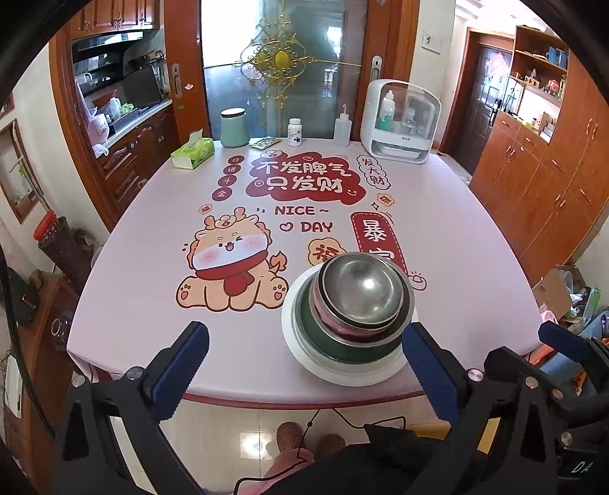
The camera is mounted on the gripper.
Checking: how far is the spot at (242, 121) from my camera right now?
71.4cm
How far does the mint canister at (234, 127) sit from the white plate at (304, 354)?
76.5cm
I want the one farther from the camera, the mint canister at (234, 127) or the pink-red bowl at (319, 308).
the mint canister
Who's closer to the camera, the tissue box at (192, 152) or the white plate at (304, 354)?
the white plate
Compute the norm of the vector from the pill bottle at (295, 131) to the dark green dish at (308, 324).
68.5cm
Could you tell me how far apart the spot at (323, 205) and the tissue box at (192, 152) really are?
47.6cm
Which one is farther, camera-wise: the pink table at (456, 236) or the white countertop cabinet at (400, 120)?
the white countertop cabinet
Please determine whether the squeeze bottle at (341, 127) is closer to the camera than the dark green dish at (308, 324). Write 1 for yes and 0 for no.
0
